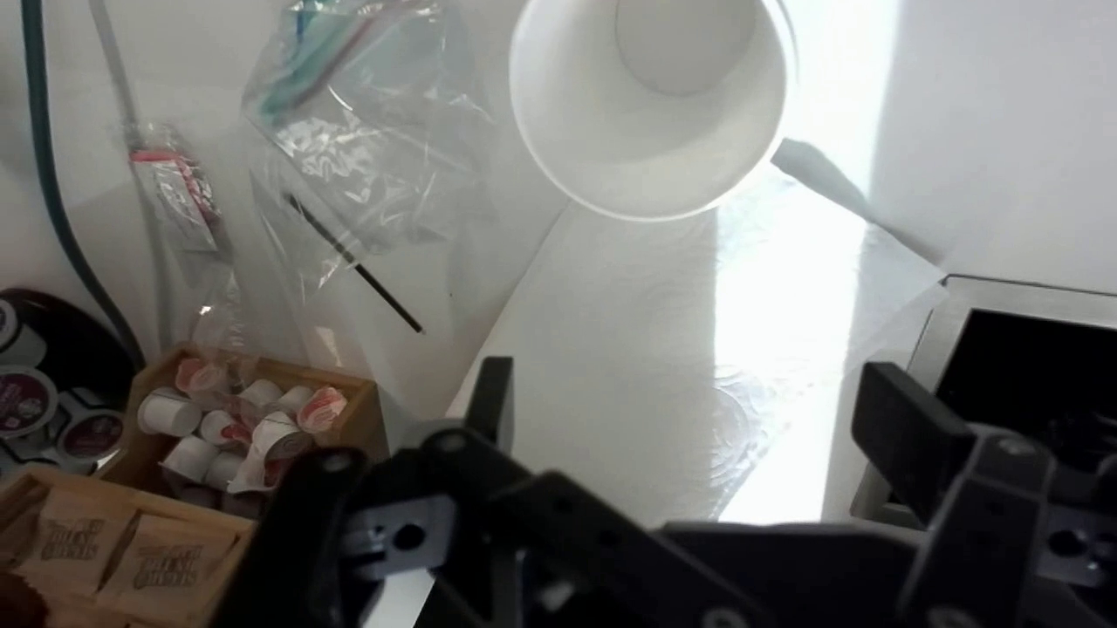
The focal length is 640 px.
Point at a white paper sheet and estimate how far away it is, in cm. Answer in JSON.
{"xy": [681, 324], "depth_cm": 37.3}
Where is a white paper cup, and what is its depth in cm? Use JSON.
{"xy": [653, 79], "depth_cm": 29.8}
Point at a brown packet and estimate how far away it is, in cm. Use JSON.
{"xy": [83, 522], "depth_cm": 38.4}
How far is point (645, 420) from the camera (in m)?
0.42
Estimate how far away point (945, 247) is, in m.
0.31
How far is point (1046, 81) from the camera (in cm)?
26.3
